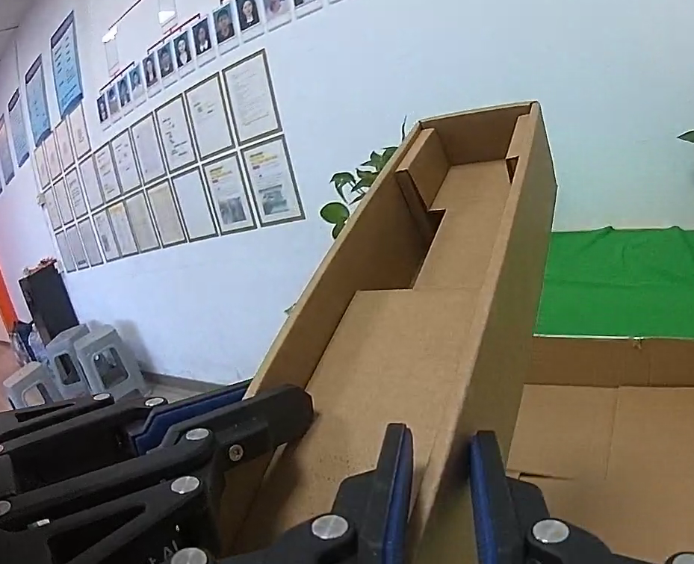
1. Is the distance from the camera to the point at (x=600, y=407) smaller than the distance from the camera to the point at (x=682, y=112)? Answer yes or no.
yes
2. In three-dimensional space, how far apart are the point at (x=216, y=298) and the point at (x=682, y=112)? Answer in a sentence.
It's about 172.1 cm.
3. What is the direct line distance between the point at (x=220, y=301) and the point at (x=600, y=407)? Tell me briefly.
Somewhere around 162.0 cm.
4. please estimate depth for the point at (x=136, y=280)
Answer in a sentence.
Its depth is about 214.9 cm.
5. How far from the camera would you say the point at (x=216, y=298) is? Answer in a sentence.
I'd estimate 185.4 cm.
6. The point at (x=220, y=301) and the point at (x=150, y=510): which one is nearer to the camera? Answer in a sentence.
The point at (x=150, y=510) is closer to the camera.
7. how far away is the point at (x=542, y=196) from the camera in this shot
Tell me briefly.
About 19.8 cm.
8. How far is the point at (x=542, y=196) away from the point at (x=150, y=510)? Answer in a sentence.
The distance is about 19.7 cm.
